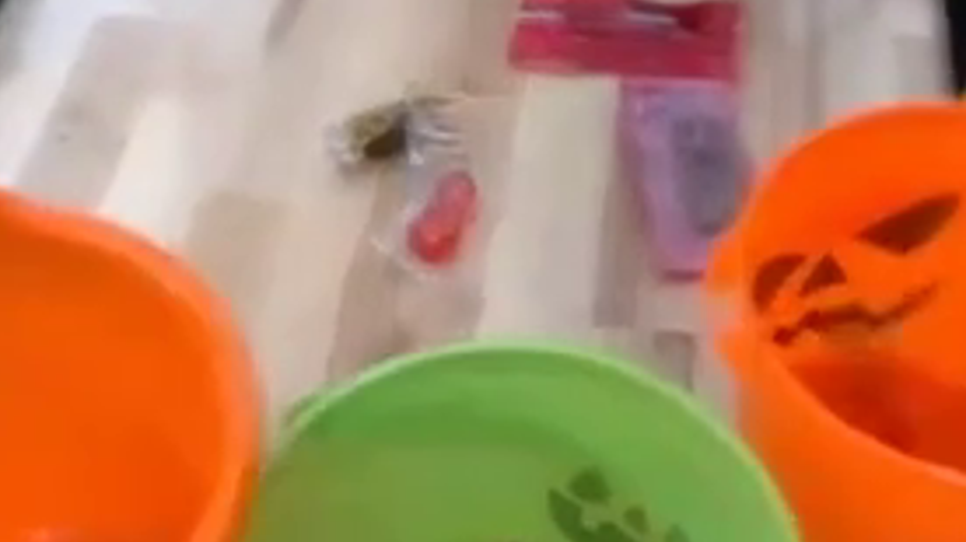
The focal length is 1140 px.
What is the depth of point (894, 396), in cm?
43.7
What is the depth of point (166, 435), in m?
0.362
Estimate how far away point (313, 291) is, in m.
0.472
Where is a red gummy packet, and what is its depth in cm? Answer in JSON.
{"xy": [593, 26], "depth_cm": 55.8}
